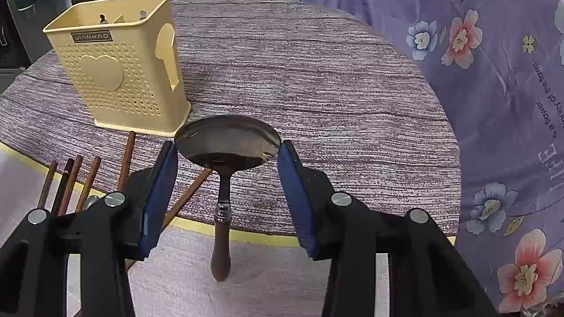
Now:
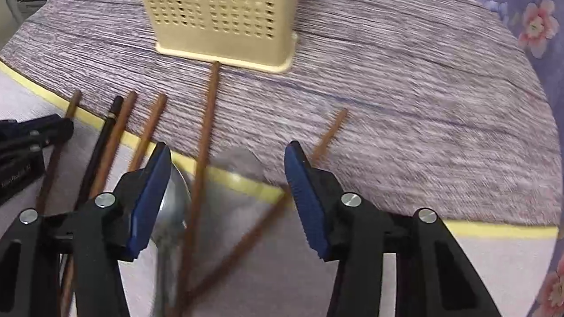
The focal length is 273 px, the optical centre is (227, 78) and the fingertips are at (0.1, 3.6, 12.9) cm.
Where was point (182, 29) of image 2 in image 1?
[106, 110]
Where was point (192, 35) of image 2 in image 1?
[113, 114]
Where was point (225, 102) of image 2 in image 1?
[136, 160]
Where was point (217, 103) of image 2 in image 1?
[131, 160]
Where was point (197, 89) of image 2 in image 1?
[119, 151]
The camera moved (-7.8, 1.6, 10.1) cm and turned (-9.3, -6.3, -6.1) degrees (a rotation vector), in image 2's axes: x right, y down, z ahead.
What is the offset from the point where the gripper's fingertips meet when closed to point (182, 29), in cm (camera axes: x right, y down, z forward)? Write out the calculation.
Match in image 1: (106, 110)
Lens distortion: too large to triangulate
Depth ≈ 23.6 cm
Right of the camera = (x − centre x) × depth ÷ focal length = (182 − 227) × 23.6 ÷ 273 = -3.9 cm
Down from the camera = (y − centre y) × depth ÷ focal length = (29 − 78) × 23.6 ÷ 273 = -4.2 cm
From the fingertips = (right, down, depth) − fingertips = (-3.9, -4.2, 23.6) − (0.1, 3.6, 12.9) = (-4.0, -7.8, 10.7) cm
If I closed now, would that point be between the fingertips? no
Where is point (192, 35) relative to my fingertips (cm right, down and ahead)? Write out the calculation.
Match in image 1: (113, 114)
Lens distortion: too large to triangulate
Depth ≈ 23.6 cm
Right of the camera = (x − centre x) × depth ÷ focal length = (192 − 227) × 23.6 ÷ 273 = -3.0 cm
Down from the camera = (y − centre y) × depth ÷ focal length = (35 − 78) × 23.6 ÷ 273 = -3.7 cm
From the fingertips = (right, down, depth) − fingertips = (-3.0, -3.7, 23.6) − (0.1, 3.6, 12.9) = (-3.1, -7.3, 10.7) cm
If I closed now, would that point be between the fingertips? no
